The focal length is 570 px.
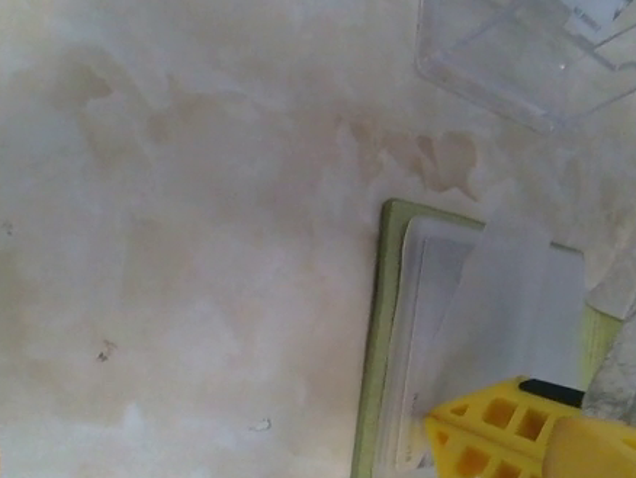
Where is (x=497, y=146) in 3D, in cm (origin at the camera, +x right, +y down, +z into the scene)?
(7.9, -4.1, 25.9)

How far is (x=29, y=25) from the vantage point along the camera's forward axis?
12.5 centimetres

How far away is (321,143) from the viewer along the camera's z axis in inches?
7.41

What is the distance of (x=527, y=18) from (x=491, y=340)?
0.467ft

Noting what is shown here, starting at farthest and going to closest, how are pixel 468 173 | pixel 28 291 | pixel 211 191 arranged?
pixel 468 173 → pixel 211 191 → pixel 28 291

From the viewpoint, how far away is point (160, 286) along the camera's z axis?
15.0cm

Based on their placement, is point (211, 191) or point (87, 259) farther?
point (211, 191)

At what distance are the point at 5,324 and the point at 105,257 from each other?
28 mm

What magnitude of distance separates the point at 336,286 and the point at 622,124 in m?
0.246

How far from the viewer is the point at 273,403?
176 mm

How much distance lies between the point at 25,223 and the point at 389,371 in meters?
0.133

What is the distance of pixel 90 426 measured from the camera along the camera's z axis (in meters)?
0.137

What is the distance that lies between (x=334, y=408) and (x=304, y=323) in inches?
1.31

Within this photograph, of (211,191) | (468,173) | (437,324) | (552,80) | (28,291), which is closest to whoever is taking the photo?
(28,291)

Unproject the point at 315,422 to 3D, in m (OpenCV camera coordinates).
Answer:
(-0.001, 0.060, 0.188)

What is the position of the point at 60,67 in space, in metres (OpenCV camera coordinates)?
(-0.061, -0.041, 0.130)

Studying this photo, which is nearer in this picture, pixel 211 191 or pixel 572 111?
pixel 211 191

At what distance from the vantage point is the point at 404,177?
0.217 meters

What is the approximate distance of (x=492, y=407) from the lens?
20.0 centimetres

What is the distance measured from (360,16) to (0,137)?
0.128 meters

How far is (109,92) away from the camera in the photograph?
0.139 metres

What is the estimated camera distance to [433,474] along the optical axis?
0.226 m

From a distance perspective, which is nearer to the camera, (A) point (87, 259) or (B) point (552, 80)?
(A) point (87, 259)
